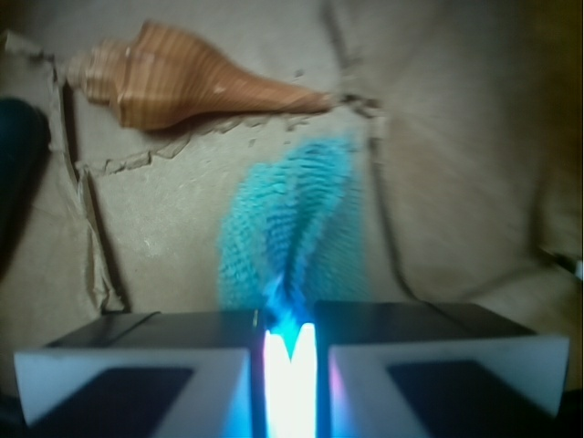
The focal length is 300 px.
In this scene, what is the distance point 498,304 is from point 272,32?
12.7 cm

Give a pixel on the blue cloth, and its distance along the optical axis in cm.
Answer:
(292, 229), 9.4 cm

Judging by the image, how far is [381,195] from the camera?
106 millimetres

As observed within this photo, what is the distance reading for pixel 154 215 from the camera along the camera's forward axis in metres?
0.11

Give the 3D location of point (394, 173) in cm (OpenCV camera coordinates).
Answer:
(3.9, -1.6, 9.9)

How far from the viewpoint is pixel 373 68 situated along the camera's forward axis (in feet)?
0.33

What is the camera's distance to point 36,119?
0.10 metres

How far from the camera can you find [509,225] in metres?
0.11

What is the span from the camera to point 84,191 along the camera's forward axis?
104mm

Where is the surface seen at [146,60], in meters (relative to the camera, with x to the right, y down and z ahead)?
(-0.036, -0.045, 0.080)

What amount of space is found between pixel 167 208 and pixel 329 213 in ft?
0.19

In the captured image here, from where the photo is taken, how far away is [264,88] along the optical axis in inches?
3.85

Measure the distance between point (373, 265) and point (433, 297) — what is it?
0.03 metres

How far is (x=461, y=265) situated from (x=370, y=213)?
0.127 ft

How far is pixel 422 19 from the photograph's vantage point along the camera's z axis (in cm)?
10.1
